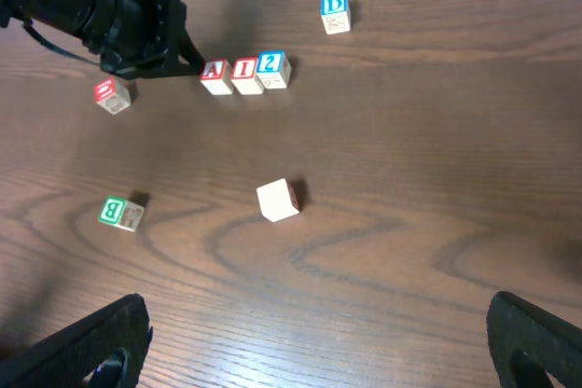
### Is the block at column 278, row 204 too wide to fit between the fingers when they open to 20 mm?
yes

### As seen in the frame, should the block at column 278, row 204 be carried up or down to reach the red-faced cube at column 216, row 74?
up

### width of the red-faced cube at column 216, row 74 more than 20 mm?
yes

